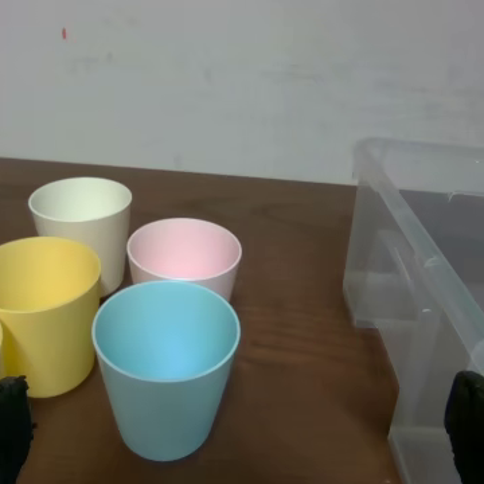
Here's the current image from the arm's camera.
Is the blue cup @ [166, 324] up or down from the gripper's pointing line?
Down.
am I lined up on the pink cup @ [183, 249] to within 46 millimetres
No.
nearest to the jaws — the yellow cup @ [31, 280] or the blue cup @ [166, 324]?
The blue cup.
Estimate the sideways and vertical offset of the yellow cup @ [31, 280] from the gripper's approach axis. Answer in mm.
143 millimetres left, 89 millimetres down.
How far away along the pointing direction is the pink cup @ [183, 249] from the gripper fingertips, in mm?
258 millimetres.
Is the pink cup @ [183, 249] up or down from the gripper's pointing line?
Down.
